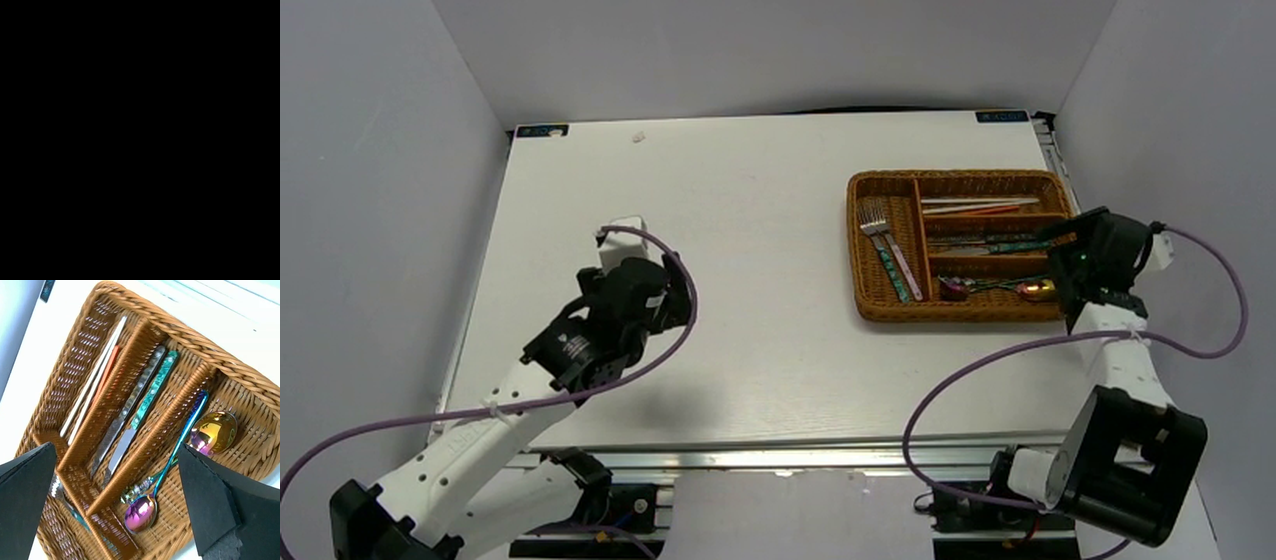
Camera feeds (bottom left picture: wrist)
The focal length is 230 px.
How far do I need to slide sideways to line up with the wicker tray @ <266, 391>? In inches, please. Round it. 5 inches right
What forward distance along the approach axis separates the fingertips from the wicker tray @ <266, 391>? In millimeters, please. 57 millimeters
